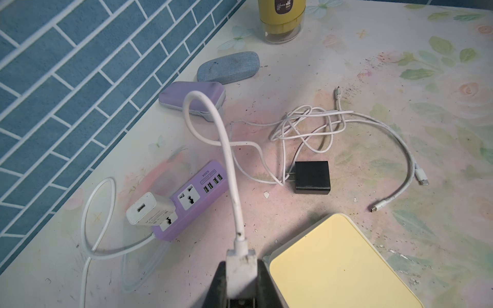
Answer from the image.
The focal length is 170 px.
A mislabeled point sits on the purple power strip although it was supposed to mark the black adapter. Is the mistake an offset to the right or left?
left
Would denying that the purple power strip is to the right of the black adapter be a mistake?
no
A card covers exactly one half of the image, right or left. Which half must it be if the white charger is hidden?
left
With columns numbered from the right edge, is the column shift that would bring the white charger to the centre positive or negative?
negative
